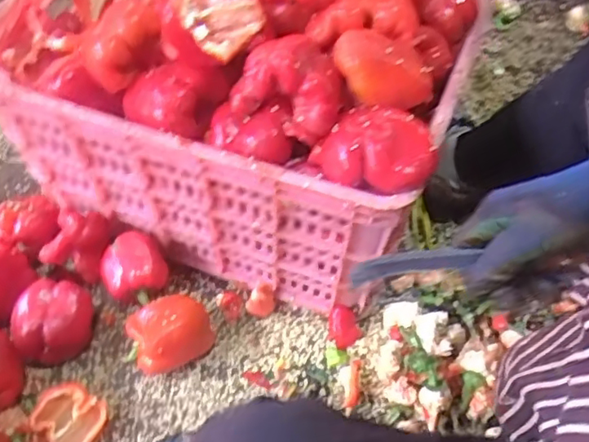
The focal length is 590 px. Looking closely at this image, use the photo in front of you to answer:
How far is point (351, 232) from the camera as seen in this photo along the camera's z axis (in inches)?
24.81

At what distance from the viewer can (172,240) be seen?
80.3cm

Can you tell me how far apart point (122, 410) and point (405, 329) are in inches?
14.83

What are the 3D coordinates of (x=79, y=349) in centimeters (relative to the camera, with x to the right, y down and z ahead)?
(-28.2, 16.9, 75.1)

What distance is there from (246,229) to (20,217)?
348 millimetres

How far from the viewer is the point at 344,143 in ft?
1.90

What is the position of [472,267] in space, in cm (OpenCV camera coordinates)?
(13.5, 3.6, 44.8)

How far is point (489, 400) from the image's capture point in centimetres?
70.7

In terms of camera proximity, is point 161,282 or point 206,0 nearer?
point 206,0

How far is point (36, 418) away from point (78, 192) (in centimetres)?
29.5

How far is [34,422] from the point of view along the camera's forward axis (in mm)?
677

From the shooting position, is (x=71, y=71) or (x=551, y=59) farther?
(x=551, y=59)

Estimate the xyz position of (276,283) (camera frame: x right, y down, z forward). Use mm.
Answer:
(-26, 87, 803)

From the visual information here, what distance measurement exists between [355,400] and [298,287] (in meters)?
0.17

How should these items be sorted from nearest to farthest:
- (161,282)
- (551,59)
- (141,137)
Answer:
(141,137) → (161,282) → (551,59)

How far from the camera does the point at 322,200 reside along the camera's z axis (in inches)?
23.03

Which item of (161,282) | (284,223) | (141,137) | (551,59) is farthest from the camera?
(551,59)

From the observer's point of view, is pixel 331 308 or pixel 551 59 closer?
pixel 331 308

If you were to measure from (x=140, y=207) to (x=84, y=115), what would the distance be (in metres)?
0.18

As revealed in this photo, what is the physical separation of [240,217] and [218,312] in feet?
0.61

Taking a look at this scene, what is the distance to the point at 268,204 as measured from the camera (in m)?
0.64

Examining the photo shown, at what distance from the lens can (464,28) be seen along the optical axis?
735 millimetres

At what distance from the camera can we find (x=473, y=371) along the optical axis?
2.362ft
